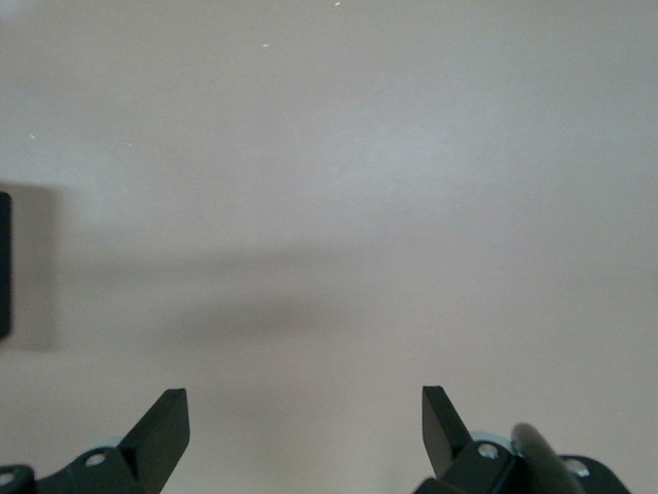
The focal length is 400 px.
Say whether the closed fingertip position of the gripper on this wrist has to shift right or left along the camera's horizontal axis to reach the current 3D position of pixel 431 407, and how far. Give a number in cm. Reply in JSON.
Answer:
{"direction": "right", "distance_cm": 4.5}

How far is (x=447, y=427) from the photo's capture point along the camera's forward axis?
118 mm

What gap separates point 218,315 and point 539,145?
0.53m

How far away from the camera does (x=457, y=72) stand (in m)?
0.55

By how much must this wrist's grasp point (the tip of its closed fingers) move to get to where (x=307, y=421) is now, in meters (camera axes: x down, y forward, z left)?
(0.209, 0.453, 0.026)

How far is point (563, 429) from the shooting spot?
2.010 feet

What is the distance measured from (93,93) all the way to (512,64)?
58.9 centimetres

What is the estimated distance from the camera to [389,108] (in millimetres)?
555

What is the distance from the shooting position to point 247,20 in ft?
1.78

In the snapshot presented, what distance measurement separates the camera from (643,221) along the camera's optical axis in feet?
1.86

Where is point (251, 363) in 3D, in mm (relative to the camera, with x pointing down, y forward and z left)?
(176, 607, 123)

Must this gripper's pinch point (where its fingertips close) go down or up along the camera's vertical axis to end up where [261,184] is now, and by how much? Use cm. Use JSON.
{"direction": "up", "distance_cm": 15.1}

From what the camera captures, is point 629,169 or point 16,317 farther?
point 16,317

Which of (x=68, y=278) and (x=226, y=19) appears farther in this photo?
(x=68, y=278)

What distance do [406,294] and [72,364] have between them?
526 mm

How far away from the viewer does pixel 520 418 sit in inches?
24.07

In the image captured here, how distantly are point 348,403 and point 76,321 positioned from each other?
43.5cm

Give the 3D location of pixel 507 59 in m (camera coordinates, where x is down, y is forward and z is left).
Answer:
(-0.261, 0.543, -0.242)

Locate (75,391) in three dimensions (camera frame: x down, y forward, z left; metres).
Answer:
(0.224, 0.616, 0.401)

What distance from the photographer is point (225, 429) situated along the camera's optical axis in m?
0.62

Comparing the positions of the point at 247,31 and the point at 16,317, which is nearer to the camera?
the point at 247,31

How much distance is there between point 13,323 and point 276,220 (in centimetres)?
43.5

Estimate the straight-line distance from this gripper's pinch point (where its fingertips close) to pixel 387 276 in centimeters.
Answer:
43.3

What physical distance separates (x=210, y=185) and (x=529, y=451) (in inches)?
20.07

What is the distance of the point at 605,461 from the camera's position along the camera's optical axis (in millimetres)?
618
